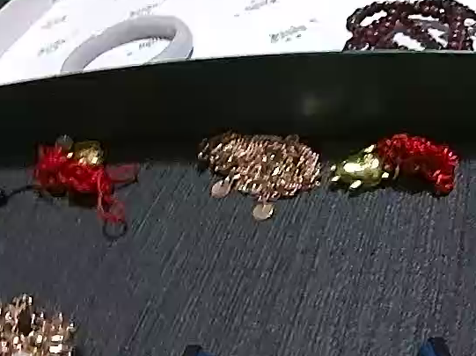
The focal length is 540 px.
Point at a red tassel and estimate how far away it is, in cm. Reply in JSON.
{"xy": [403, 153], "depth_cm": 16.6}
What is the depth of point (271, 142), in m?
0.185
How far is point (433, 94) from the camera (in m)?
0.170
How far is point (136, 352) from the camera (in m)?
0.141
